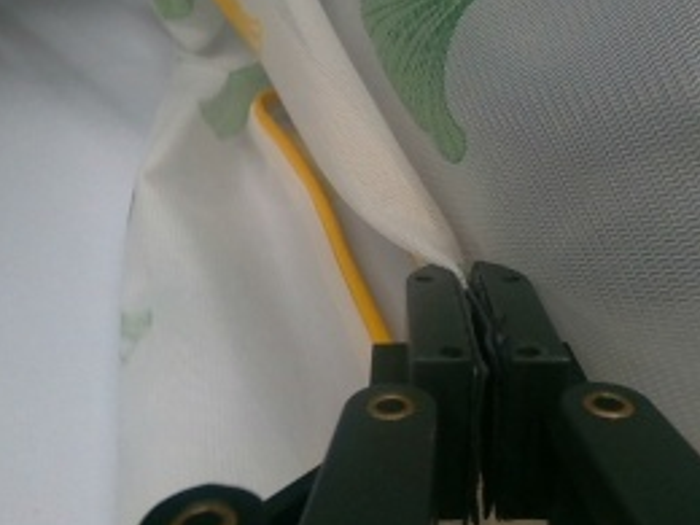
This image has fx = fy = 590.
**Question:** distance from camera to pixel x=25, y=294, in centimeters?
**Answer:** 21.6 centimeters

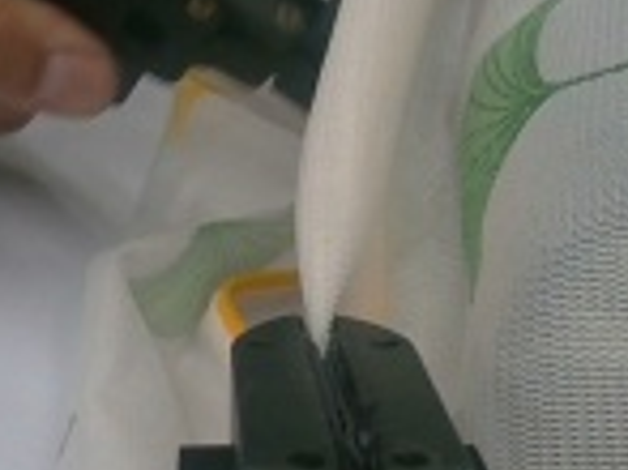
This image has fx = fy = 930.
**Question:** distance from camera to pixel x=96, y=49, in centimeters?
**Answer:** 19.7 centimeters

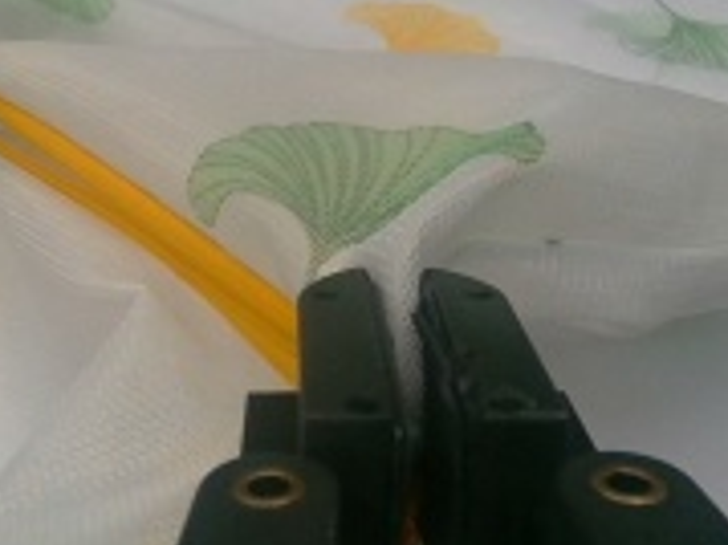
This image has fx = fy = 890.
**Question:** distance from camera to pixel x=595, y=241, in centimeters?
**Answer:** 18.7 centimeters

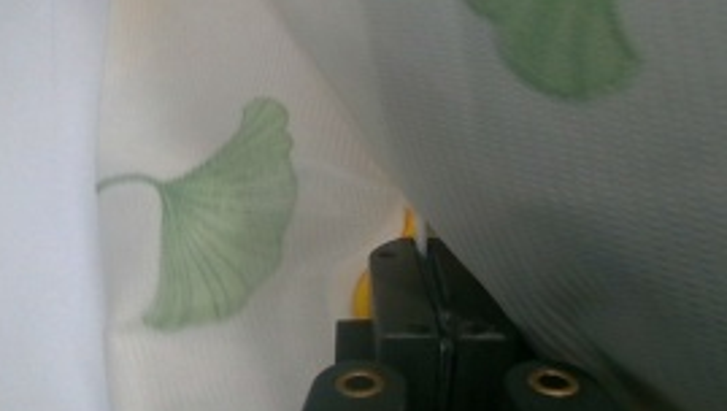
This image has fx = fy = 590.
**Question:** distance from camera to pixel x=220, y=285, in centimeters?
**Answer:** 14.5 centimeters

